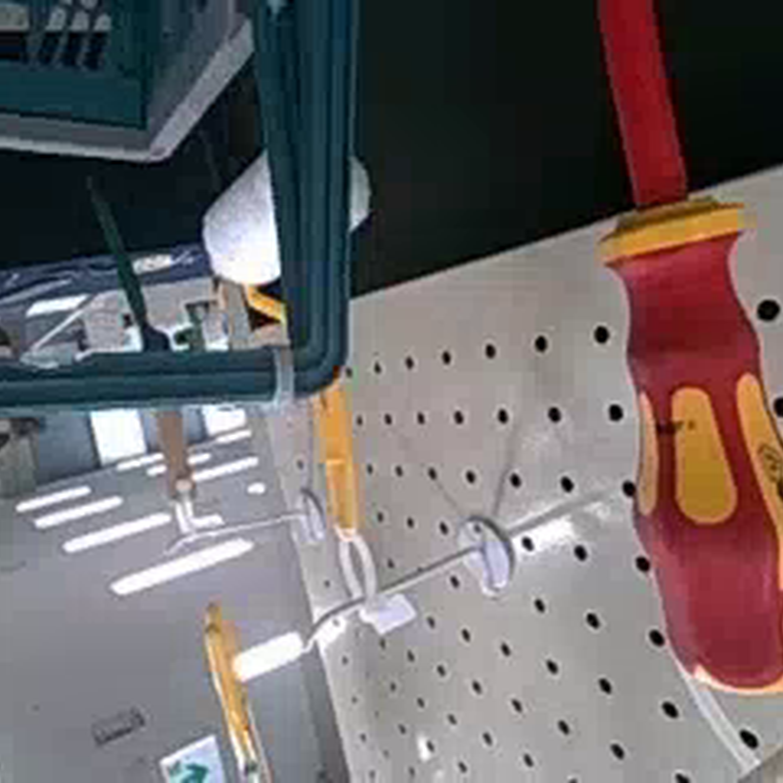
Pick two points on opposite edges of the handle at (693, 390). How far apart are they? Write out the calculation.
Actual size: about 9.3 cm
Endpoints: (646, 214), (774, 689)
Size in the image = sqrt((774 - 646)^2 + (689 - 214)^2) = 492 px
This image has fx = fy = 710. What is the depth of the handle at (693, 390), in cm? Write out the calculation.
Depth = focal length * actual size / size in the image = 710 * 9.3 / 492 = 13.4 cm
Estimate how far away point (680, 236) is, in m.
0.13
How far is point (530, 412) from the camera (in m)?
0.29
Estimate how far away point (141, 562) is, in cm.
375.9
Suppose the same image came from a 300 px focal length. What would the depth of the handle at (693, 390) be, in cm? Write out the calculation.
Depth = focal length * actual size / size in the image = 300 * 9.3 / 492 = 5.7 cm
